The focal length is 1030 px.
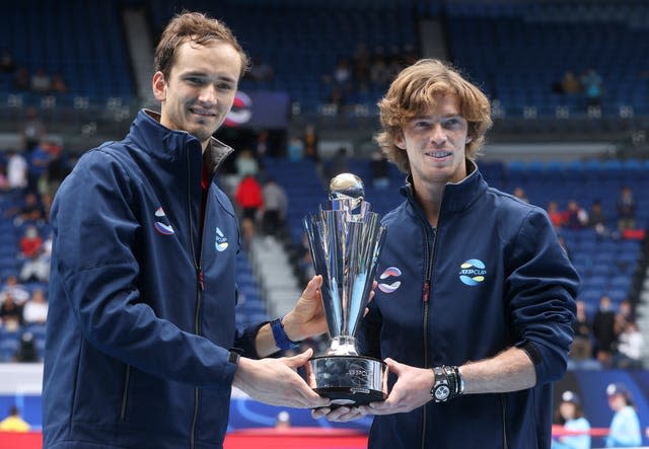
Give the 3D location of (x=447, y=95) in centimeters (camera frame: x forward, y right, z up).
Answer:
(309, 37, 39)

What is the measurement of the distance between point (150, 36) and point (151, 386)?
20042mm

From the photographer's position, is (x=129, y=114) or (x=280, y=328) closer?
(x=280, y=328)

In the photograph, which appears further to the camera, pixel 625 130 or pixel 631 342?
pixel 625 130

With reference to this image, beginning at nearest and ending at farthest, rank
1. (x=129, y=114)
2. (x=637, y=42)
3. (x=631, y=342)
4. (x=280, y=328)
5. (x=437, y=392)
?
(x=437, y=392)
(x=280, y=328)
(x=631, y=342)
(x=129, y=114)
(x=637, y=42)

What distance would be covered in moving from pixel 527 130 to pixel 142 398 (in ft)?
60.4

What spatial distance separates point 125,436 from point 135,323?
0.98 ft

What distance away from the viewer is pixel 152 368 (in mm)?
2631

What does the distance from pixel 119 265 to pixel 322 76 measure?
1890 centimetres

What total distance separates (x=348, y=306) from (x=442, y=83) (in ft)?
2.38

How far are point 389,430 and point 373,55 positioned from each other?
1951cm

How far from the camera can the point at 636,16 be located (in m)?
24.8

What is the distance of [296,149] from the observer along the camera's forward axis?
18.2 metres

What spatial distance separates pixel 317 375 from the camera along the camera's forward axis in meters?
2.76

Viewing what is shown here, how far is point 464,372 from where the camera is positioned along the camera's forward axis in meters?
2.83

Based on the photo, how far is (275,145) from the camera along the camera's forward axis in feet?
62.4

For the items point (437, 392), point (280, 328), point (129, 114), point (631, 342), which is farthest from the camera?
point (129, 114)

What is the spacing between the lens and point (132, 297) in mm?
2674

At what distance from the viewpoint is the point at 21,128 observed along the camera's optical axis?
18.3 meters

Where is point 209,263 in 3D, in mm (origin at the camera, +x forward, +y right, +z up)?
(3021, -338, -113)

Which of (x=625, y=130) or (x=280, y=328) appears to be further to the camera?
(x=625, y=130)

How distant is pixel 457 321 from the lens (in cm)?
297

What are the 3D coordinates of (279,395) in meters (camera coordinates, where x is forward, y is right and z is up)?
(2.71, -0.12, -0.45)
